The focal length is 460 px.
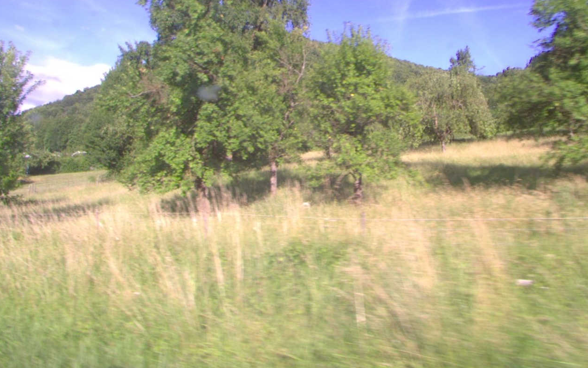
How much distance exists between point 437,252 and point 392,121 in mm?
10257

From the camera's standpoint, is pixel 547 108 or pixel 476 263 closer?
pixel 476 263

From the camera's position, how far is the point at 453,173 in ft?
68.0

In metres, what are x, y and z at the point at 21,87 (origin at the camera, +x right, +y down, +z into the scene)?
(-8.68, -2.96, 15.13)

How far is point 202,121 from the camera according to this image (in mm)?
13866

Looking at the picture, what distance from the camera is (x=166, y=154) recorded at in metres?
14.6

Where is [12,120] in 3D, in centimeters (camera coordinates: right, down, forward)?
(-839, -181, 1419)

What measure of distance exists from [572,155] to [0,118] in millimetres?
15790

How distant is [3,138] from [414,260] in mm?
13099

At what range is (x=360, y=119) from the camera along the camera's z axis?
49.6 ft

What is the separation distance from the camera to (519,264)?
5.80 metres

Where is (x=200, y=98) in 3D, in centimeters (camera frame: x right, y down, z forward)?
(-309, -273, 1537)

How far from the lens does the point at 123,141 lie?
4627cm

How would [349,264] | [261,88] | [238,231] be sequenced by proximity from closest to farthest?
[349,264]
[238,231]
[261,88]

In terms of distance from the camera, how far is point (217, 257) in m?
7.92

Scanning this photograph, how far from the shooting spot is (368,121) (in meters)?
14.7

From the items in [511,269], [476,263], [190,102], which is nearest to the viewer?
[511,269]

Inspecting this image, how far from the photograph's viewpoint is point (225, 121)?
1368 cm

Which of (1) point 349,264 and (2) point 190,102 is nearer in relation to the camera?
(1) point 349,264

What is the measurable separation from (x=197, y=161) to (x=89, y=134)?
39.2 metres

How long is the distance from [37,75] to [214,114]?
6.55 m

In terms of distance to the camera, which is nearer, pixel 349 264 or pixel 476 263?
pixel 476 263

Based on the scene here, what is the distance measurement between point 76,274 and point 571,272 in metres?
6.64
